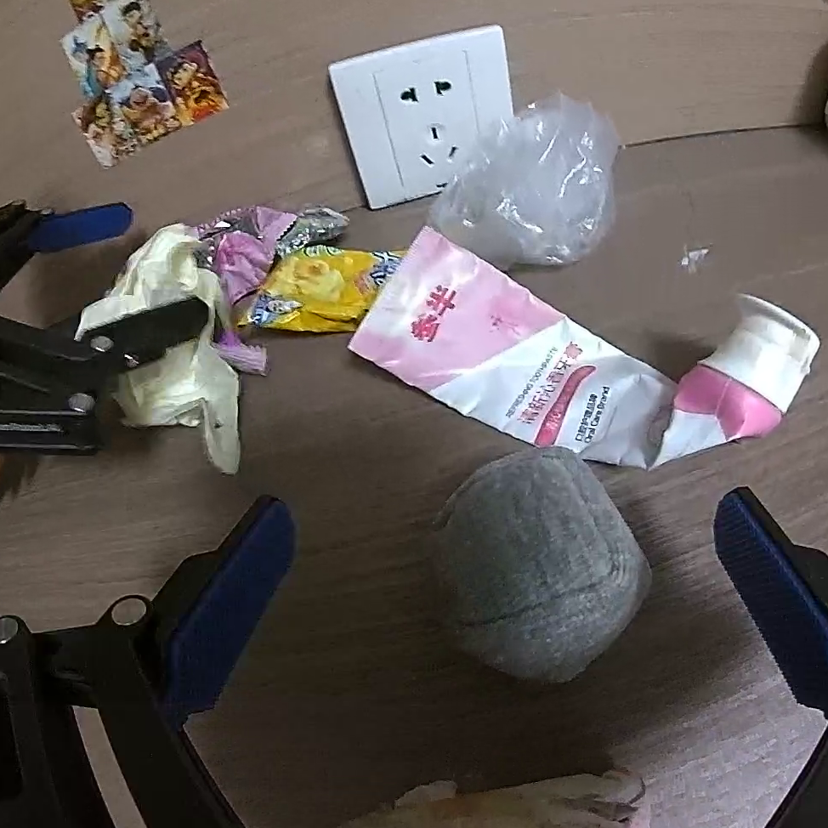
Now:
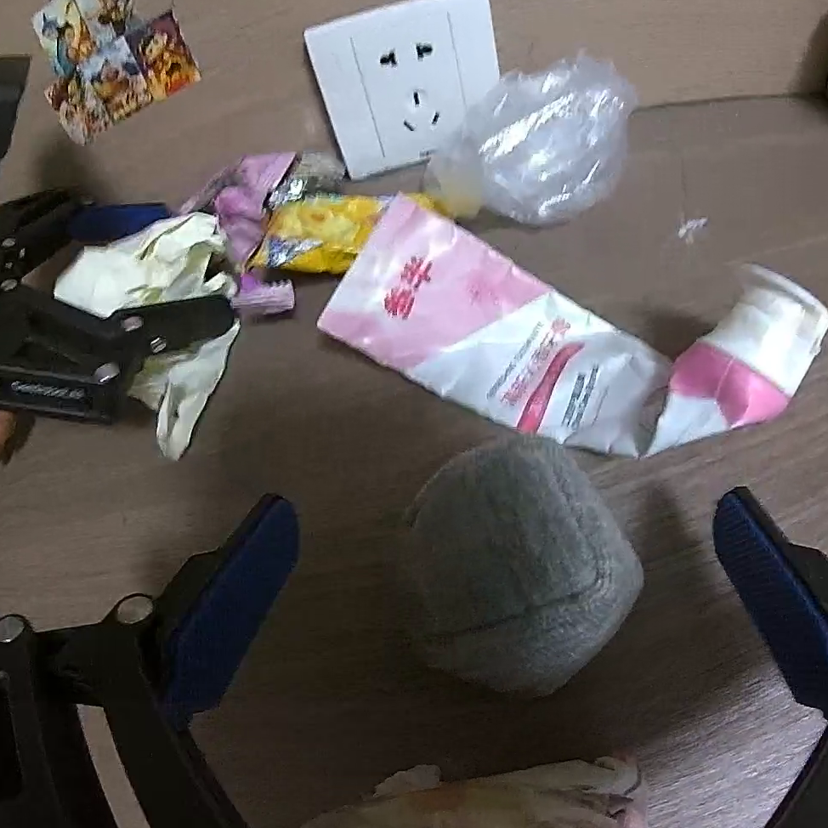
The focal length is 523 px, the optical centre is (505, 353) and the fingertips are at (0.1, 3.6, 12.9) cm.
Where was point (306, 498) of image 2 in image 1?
[341, 506]
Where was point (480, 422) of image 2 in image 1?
[502, 437]
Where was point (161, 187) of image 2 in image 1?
[187, 211]
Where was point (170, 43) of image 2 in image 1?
[199, 72]
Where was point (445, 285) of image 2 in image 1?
[467, 311]
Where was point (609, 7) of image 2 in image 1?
[615, 45]
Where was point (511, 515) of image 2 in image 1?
[536, 515]
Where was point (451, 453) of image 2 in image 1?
[478, 464]
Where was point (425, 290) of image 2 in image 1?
[449, 316]
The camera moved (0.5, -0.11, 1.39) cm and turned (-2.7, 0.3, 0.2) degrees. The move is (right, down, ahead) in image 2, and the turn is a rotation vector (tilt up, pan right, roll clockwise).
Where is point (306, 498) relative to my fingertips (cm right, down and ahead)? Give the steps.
Same point in image 1: (341, 506)
Lens distortion: too large to triangulate
Depth ≈ 14.4 cm
Right of the camera ≈ -6.0 cm
Down from the camera ≈ 4.3 cm
From the fingertips = (right, down, depth) - fingertips = (-6.0, 4.3, 14.4) - (0.1, 3.6, 12.9) = (-6.1, 0.7, 1.5) cm
Is that point where the fingertips would close? no
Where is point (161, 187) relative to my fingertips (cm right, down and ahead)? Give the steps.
Same point in image 1: (187, 211)
Lens distortion: too large to triangulate
Depth ≈ 21.8 cm
Right of the camera ≈ -17.9 cm
Down from the camera ≈ -8.6 cm
From the fingertips = (right, down, depth) - fingertips = (-17.9, -8.6, 21.8) - (0.1, 3.6, 12.9) = (-18.0, -12.2, 8.9) cm
Is that point where the fingertips would close? no
